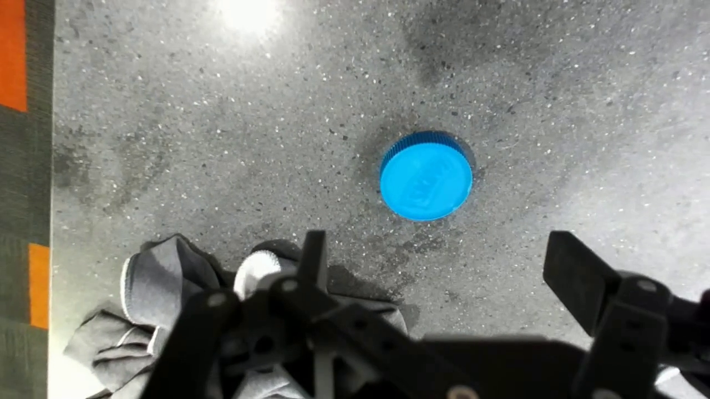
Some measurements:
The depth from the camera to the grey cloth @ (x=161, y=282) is 35 centimeters.
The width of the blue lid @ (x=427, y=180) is 7 centimeters.
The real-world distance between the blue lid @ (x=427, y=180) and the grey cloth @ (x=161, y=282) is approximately 24 centimeters.
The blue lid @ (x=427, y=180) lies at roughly 31 centimeters from the camera.
